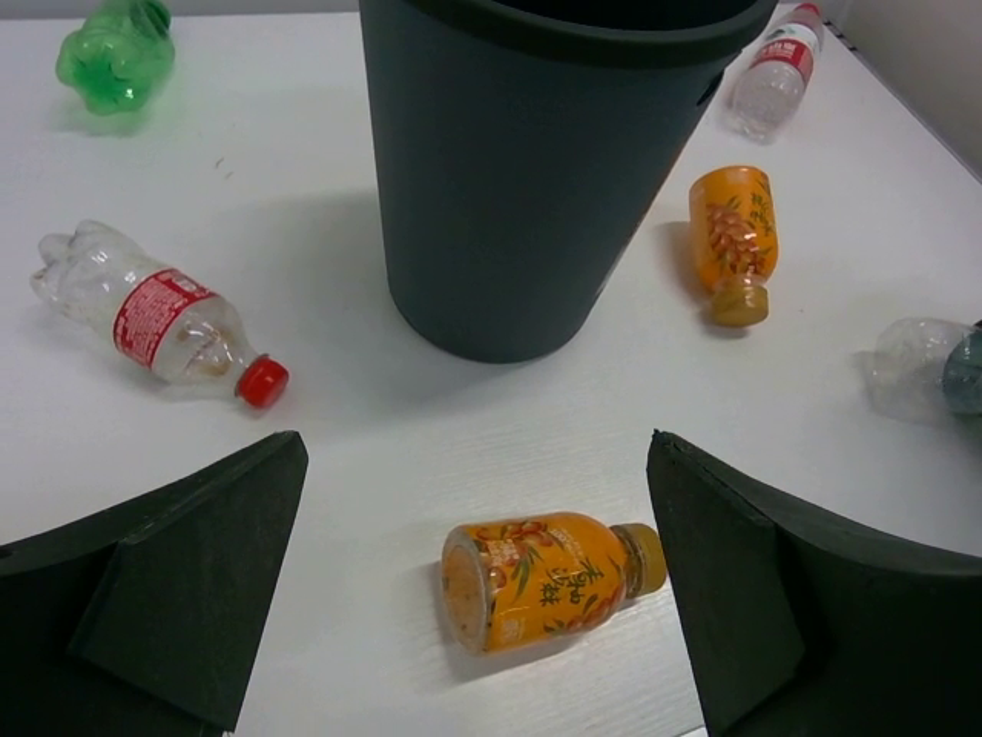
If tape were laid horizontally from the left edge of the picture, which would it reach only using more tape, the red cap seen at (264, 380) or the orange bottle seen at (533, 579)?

The orange bottle

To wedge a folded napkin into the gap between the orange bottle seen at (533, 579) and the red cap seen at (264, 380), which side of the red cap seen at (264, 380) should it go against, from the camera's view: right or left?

Right

